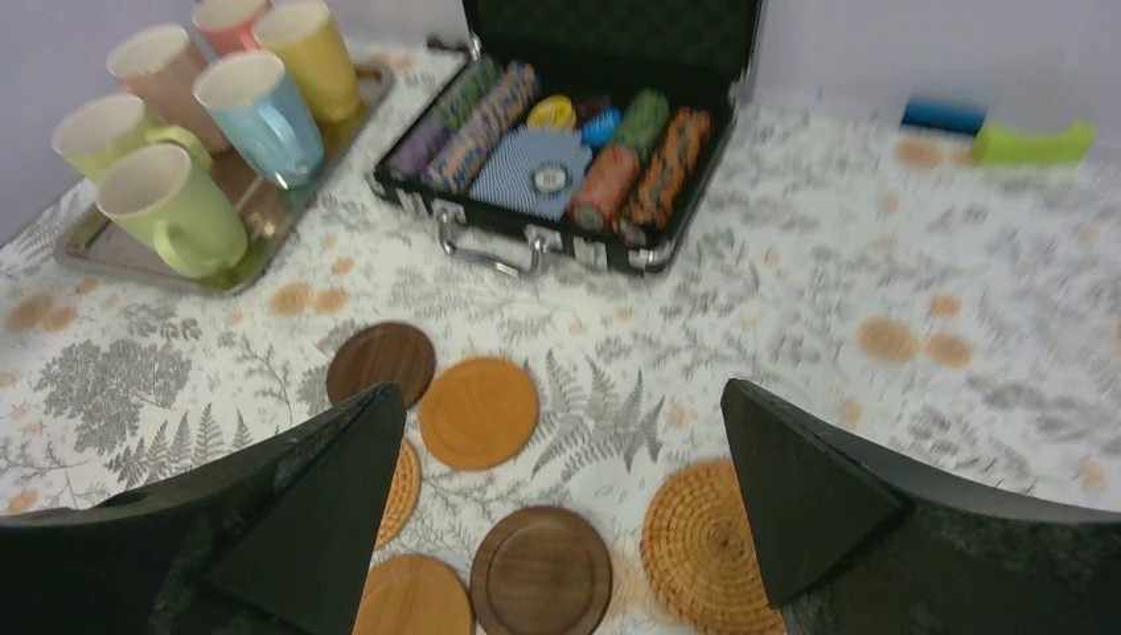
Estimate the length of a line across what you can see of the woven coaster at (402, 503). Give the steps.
True size ≈ 6.2 cm
Edges: (391, 540), (415, 450)
Size in pixels = √((415 - 391)² + (540 - 450)²) = 93 px
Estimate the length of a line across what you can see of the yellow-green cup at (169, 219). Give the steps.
True size ≈ 7.6 cm
Edges: (145, 244), (211, 178)
Size in pixels = √((211 - 145)² + (244 - 178)²) = 93 px
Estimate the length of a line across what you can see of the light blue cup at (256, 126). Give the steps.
True size ≈ 7.8 cm
Edges: (233, 145), (298, 93)
Size in pixels = √((298 - 233)² + (145 - 93)²) = 83 px
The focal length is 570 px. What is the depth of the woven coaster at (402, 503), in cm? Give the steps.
Depth = focal length · true size / size in pixels = 570 · 6.2 / 93 = 38.0 cm
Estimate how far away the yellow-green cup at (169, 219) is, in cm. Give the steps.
Depth = focal length · true size / size in pixels = 570 · 7.6 / 93 = 46.6 cm
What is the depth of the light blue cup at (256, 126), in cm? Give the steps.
Depth = focal length · true size / size in pixels = 570 · 7.8 / 83 = 53.6 cm
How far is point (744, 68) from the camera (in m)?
0.512
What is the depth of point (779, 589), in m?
0.112
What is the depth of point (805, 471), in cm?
9.8
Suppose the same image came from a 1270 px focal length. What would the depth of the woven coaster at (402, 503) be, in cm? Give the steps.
Depth = focal length · true size / size in pixels = 1270 · 6.2 / 93 = 84.7 cm
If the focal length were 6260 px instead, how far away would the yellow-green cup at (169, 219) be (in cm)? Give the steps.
Depth = focal length · true size / size in pixels = 6260 · 7.6 / 93 = 511.6 cm
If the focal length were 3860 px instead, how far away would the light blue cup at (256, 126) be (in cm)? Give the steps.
Depth = focal length · true size / size in pixels = 3860 · 7.8 / 83 = 362.7 cm
